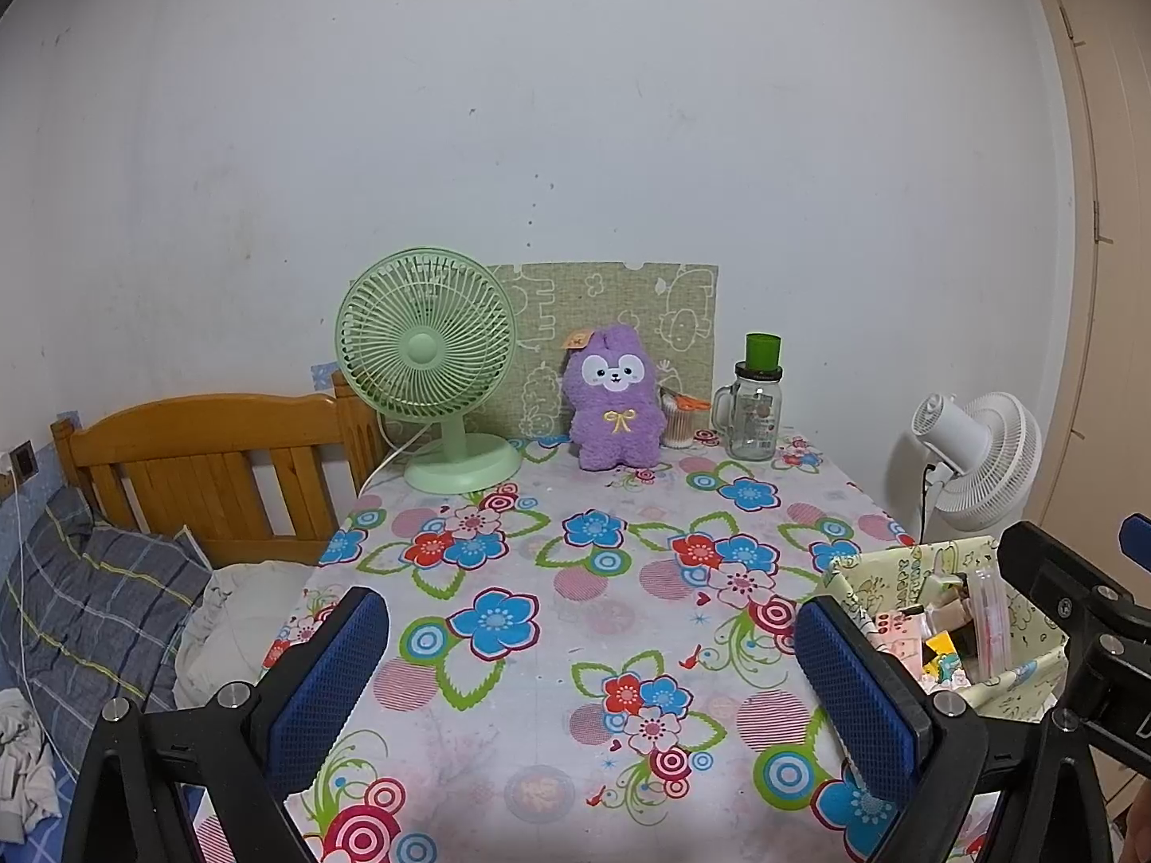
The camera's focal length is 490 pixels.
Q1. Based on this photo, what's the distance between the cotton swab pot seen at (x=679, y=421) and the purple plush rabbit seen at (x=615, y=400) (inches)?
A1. 4.8

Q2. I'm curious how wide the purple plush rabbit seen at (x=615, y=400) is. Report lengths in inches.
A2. 5.3

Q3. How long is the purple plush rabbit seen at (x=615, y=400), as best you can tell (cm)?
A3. 22.2

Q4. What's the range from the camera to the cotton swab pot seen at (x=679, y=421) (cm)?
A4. 75.5

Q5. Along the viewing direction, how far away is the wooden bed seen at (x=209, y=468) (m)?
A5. 0.746

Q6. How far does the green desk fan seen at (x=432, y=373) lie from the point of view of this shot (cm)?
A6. 54.0

